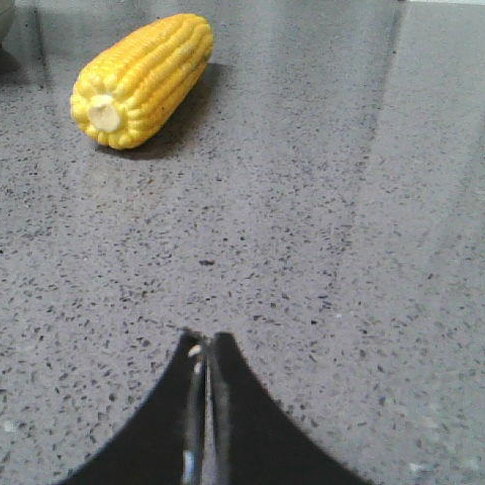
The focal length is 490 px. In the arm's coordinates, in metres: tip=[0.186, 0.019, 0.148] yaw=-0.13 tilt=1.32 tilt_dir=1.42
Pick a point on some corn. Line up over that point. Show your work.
Corn: at (127, 91)
Spot straight below the gripper: (206, 456)
Error right in the image ≈ -0.038 m
Error up in the image ≈ 0.166 m
Image right, in the arm's axes = (cos(yaw), sin(yaw)) = (cos(-0.13), sin(-0.13)) = (0.992, -0.130)
Image up, in the arm's axes = (-sin(yaw), cos(yaw)) = (0.130, 0.992)
Move = error right × image right + error up × image up = -0.038 × (0.992, -0.130) + 0.166 × (0.130, 0.992) = (-0.016, 0.170) m
New position = tip + move = (0.186, 0.019) + (-0.016, 0.170) = (0.170, 0.189) m
Distance to move = √((-0.016)² + 0.170²) = 0.171 m
Already lined up (within 0.02 m)? 0.171 ≥ 0.02, so no
